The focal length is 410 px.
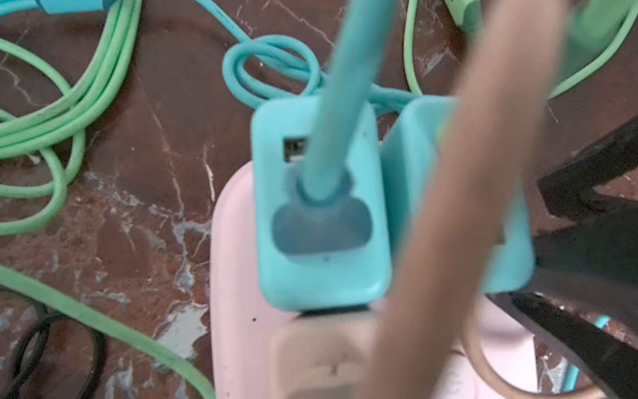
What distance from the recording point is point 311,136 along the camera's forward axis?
3.13 inches

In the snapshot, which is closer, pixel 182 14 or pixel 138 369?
pixel 138 369

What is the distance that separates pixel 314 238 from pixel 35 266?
0.124 metres

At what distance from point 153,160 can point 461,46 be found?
0.133 metres

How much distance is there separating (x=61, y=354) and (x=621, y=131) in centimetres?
18.4

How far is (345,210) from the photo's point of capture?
0.077 meters

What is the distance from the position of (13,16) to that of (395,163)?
164 millimetres

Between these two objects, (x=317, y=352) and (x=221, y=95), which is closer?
(x=317, y=352)

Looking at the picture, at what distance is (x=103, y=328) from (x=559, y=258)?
0.466 ft

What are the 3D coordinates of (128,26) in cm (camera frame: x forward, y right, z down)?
(16.5, -7.1, -6.0)

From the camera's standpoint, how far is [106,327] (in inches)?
5.70

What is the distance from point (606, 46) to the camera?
17.6 centimetres

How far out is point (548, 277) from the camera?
0.081 meters

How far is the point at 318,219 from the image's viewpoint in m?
0.076

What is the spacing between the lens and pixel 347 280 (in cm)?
7.5

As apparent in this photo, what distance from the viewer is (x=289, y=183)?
80 mm

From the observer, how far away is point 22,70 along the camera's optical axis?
0.164 meters

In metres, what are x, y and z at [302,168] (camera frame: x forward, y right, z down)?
(0.079, -0.003, -0.005)

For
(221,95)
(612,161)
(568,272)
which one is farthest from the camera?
(221,95)

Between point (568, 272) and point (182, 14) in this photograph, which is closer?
point (568, 272)

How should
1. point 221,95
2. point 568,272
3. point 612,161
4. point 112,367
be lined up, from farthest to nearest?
1. point 221,95
2. point 112,367
3. point 612,161
4. point 568,272

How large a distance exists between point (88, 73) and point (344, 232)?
4.99 inches

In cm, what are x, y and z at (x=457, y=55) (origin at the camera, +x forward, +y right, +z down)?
(17.3, 6.0, -5.7)
